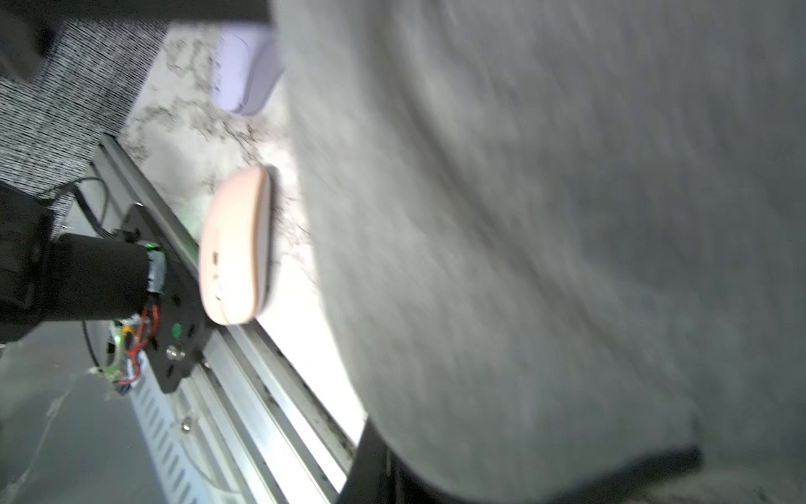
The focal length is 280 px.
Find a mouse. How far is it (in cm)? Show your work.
Pixel: (236, 232)
Edges: (231, 324), (237, 172)
Size in pixels = √((237 - 231)² + (324 - 172)²) = 152 px
Physical size ≈ 10.6 cm
Depth = focal length × physical size / size in pixels = 280 × 10.6 / 152 = 19.5 cm
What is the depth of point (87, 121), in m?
0.415
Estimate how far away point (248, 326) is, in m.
0.213
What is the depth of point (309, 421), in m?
0.173
